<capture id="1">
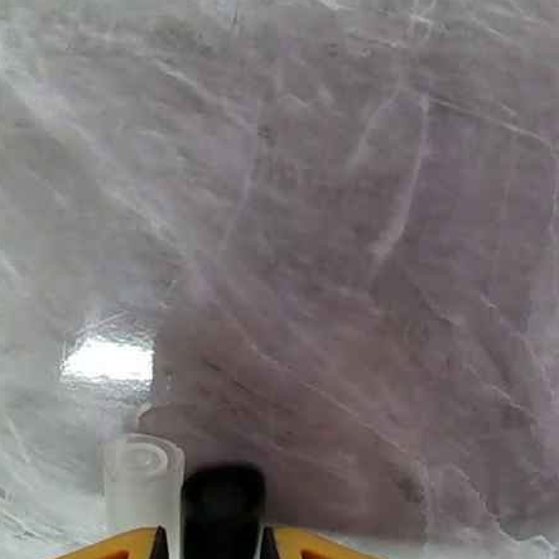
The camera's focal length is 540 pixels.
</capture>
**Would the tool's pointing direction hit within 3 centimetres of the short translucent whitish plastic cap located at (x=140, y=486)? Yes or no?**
yes

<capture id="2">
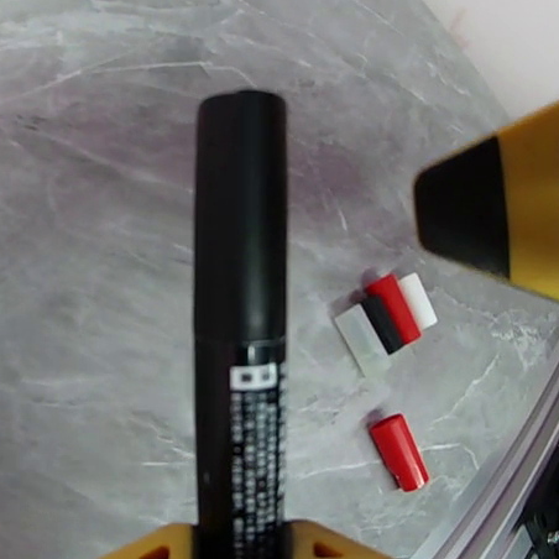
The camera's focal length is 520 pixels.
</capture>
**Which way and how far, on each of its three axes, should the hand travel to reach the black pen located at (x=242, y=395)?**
0.3 centimetres to the left, then 3.5 centimetres up, then 0.3 centimetres forward

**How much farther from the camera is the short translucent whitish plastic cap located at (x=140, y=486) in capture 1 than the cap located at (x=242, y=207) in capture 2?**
2.2 centimetres

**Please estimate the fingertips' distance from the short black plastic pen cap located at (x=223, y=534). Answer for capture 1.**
about 0.4 centimetres

